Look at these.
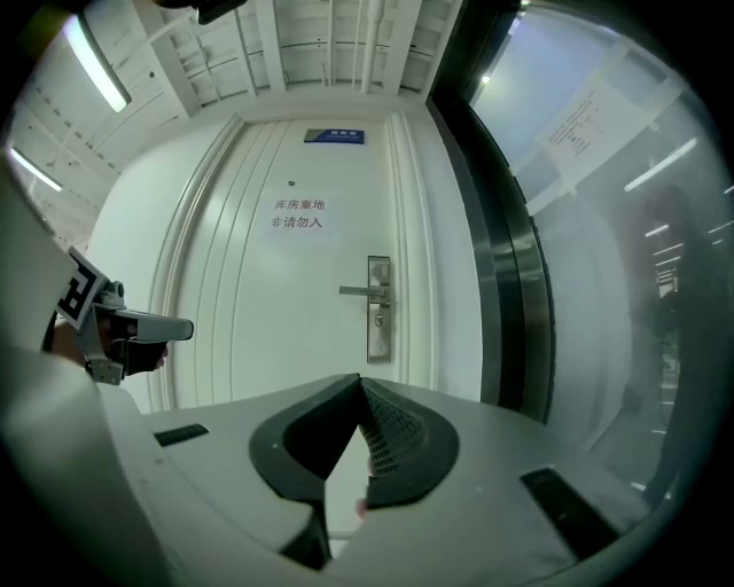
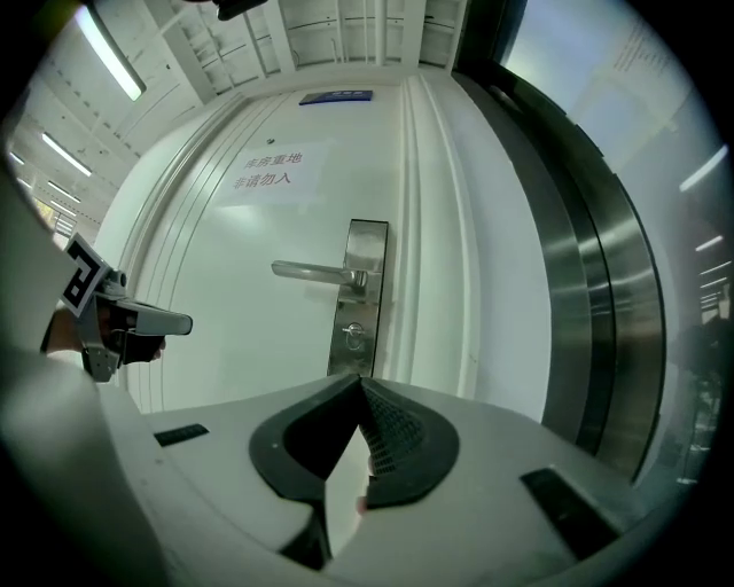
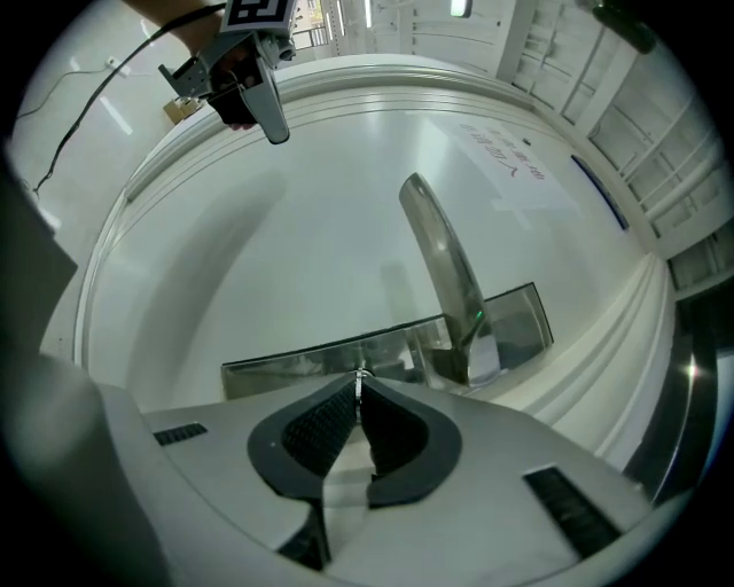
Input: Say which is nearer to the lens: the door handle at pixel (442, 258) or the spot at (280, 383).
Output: The door handle at pixel (442, 258).
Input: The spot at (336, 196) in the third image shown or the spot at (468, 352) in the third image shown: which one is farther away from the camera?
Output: The spot at (336, 196) in the third image shown.
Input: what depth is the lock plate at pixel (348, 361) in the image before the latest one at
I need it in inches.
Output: Around 9.8 in.
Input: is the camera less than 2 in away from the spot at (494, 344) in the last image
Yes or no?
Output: No.
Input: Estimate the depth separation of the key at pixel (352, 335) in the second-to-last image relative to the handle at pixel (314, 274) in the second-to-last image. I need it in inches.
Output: Around 1.5 in.
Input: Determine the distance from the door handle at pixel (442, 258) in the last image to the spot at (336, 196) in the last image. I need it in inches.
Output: Around 6.4 in.
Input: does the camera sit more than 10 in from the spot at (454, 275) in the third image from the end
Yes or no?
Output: Yes.
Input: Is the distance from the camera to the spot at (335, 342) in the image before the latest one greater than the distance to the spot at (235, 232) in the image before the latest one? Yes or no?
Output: No.
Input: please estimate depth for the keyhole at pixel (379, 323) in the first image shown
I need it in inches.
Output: Around 20.3 in.
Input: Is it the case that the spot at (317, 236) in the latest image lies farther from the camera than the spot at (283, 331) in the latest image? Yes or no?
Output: Yes.
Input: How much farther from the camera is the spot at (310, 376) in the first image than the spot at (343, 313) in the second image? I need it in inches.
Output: 7.8 in.
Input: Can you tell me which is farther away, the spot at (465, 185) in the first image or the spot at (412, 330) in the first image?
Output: The spot at (465, 185) in the first image.
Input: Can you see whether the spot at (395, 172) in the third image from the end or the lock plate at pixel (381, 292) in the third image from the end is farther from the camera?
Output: The spot at (395, 172) in the third image from the end.
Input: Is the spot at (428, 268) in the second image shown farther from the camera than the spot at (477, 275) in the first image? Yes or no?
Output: No.
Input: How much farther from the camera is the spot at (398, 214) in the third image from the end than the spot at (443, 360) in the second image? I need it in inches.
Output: 14.7 in.
